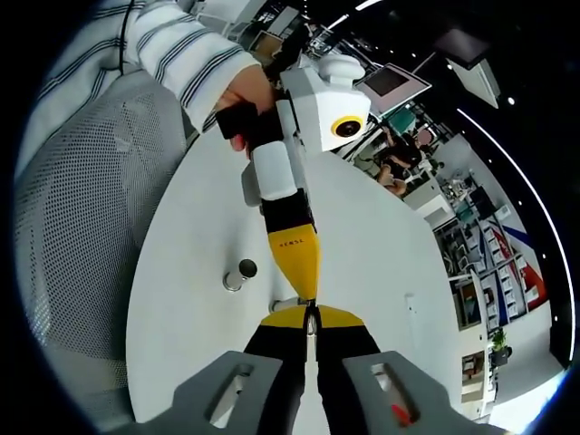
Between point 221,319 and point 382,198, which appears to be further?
point 382,198

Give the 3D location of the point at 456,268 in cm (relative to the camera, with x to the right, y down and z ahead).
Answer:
(354.3, 107.0, 328.9)

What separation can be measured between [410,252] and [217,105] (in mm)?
665

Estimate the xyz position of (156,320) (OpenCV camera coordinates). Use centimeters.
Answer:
(-15.9, 10.7, 14.4)

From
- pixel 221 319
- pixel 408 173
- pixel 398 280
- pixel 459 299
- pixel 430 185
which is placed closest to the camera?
pixel 221 319

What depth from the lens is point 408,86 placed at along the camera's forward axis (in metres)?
0.477

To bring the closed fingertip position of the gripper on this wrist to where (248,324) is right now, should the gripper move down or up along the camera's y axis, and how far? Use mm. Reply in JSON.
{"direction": "down", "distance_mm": 64}

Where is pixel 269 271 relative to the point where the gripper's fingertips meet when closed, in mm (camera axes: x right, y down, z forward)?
(-50, 8, 138)

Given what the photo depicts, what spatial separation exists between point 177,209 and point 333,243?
28.0cm

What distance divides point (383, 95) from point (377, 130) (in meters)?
1.301

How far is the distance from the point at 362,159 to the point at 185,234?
2408 millimetres

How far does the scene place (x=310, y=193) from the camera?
0.410 m

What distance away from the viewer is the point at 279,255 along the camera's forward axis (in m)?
0.106

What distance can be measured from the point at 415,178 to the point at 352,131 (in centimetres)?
367.4

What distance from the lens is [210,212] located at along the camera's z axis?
0.831 feet

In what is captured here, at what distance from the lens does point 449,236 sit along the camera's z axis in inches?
154.47

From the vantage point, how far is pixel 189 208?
0.236 m

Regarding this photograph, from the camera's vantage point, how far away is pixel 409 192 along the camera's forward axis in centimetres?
322.5

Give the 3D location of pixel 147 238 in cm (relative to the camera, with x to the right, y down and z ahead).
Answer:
(-19.0, 2.0, 18.0)

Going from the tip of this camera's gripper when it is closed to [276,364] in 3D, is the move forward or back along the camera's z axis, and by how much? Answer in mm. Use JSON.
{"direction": "back", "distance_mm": 70}

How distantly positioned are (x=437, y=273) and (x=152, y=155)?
0.997 metres

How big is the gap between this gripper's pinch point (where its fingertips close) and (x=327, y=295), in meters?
0.186

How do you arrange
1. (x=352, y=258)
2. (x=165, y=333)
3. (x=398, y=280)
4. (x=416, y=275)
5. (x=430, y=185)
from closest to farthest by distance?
(x=165, y=333) → (x=352, y=258) → (x=398, y=280) → (x=416, y=275) → (x=430, y=185)

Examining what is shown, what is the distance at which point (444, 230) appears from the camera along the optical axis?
3970 millimetres

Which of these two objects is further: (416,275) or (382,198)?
(382,198)

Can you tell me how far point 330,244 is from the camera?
36.4 cm

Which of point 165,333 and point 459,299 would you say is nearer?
point 165,333
